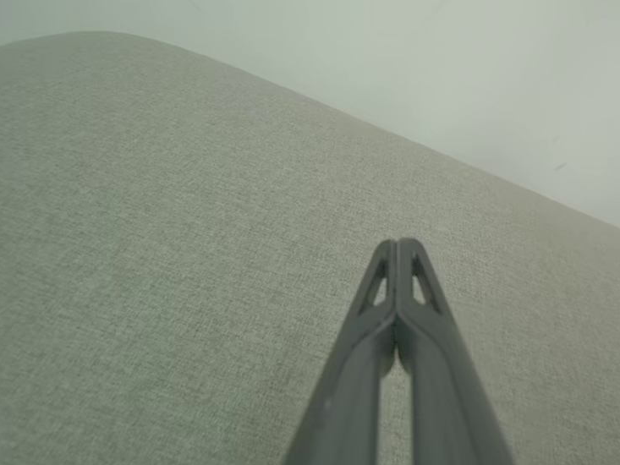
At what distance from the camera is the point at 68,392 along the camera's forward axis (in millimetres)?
167

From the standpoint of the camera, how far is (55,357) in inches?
6.90

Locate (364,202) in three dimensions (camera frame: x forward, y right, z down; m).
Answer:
(0.295, 0.040, -0.022)

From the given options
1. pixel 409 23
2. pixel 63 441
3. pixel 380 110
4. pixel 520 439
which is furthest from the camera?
pixel 380 110

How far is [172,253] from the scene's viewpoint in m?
0.223

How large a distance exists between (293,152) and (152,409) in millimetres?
213

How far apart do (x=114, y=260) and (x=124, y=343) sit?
4.6 centimetres

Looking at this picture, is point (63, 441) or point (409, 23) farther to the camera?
point (409, 23)

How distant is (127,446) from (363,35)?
552 mm

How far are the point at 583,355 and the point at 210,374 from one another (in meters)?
0.219

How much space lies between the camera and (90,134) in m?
0.286

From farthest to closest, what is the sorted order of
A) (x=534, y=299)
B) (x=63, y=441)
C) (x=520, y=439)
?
(x=534, y=299), (x=520, y=439), (x=63, y=441)

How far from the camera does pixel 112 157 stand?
271mm

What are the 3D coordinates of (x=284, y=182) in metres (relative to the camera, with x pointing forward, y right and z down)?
(0.291, -0.016, -0.035)

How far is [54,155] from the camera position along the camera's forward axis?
0.860ft

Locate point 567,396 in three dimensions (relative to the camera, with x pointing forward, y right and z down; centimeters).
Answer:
(20.3, 14.4, 9.3)

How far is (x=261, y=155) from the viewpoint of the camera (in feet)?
1.023

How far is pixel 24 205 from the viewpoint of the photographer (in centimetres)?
22.8

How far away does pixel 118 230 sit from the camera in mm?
227

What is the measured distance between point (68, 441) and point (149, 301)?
6.2 centimetres

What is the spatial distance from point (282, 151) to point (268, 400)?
200 mm

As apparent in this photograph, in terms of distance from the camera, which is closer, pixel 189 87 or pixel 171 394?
pixel 171 394

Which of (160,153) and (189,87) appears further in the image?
(189,87)
